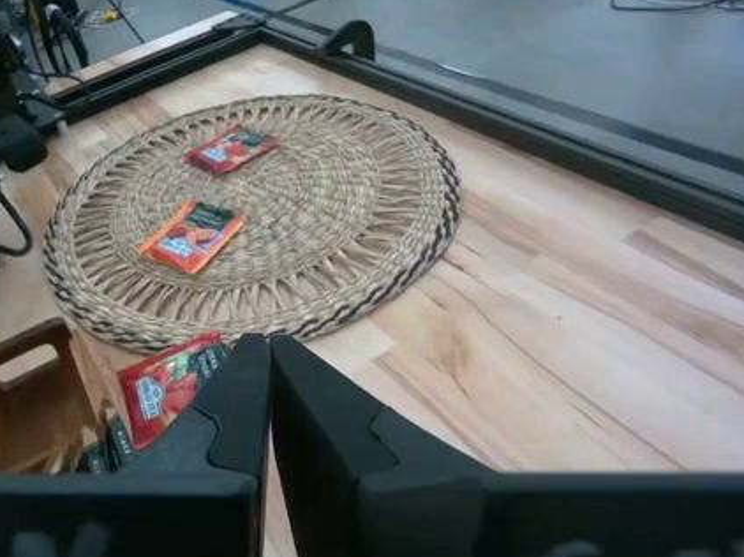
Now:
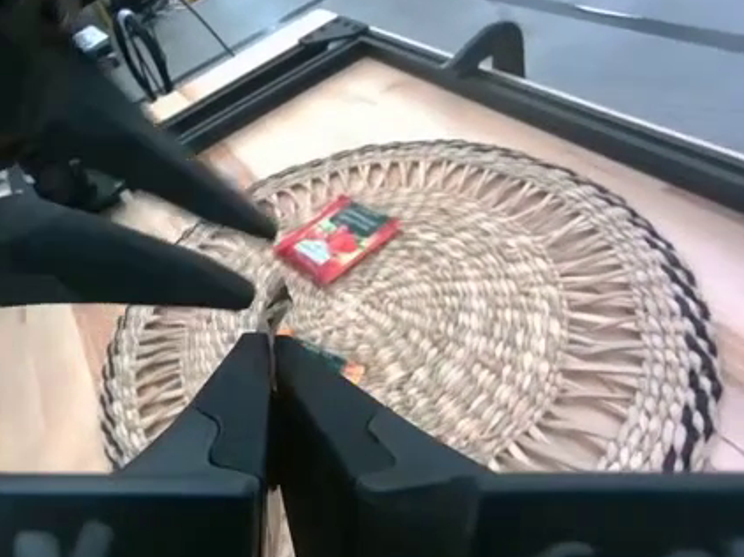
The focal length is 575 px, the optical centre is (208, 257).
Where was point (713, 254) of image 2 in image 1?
[467, 155]
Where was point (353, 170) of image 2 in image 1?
[247, 111]
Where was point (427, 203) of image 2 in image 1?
[298, 129]
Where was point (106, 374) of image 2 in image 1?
[48, 236]
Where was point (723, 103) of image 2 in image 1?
hidden
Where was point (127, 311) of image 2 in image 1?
[65, 197]
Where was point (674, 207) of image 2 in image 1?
[451, 133]
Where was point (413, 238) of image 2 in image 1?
[286, 149]
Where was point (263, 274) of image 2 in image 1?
[176, 172]
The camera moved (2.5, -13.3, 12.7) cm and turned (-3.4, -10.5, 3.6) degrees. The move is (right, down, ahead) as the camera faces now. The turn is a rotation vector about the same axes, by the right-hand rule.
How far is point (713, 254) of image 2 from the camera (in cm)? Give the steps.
Same point in image 1: (467, 155)
Lens distortion: small
Without the rotation = (467, 155) rotated by (3.4, 10.5, -3.6) degrees = (603, 84)
Parallax in y = 84 - 254 = -170 px
Pixels from centre = 84 - 257 = -173 px
Depth = (focal length * move down - pixels from centre * move ahead) / parallax = (575 * (-13.3) - (-173) * 12.7) / (-170) = (-7647.5 - (-2197.1)) / (-170) = -5450.4 / (-170) = 32.1 cm
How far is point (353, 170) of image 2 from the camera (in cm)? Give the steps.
Same point in image 1: (247, 111)
Lens distortion: small
Without the rotation = (247, 111) rotated by (3.4, 10.5, -3.6) degrees = (346, 64)
Parallax in y = 64 - 170 = -106 px
Pixels from centre = 64 - 257 = -193 px
Depth = (focal length * move down - pixels from centre * move ahead) / parallax = (575 * (-13.3) - (-193) * 12.7) / (-106) = (-7647.5 - (-2451.1)) / (-106) = -5196.4 / (-106) = 49.0 cm
